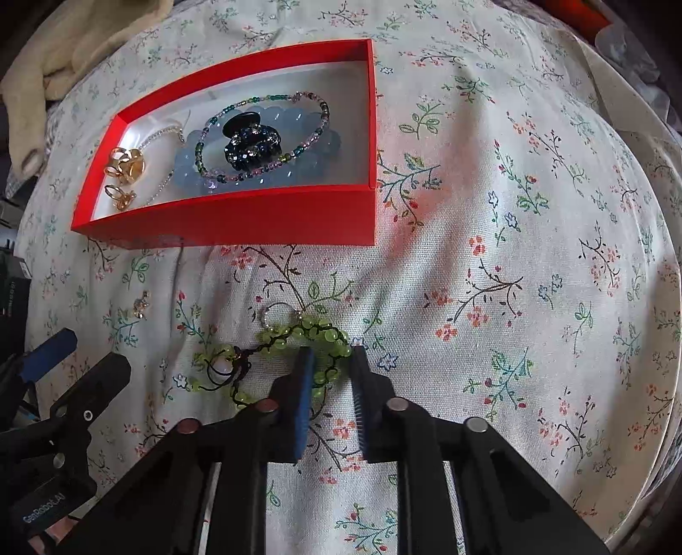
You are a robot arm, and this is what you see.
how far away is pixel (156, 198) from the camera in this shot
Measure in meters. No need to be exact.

0.11 m

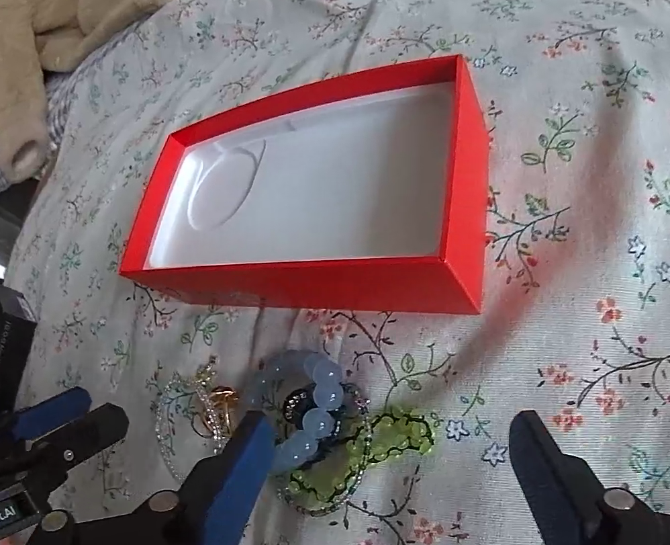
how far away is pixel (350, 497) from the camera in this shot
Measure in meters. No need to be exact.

0.15 m

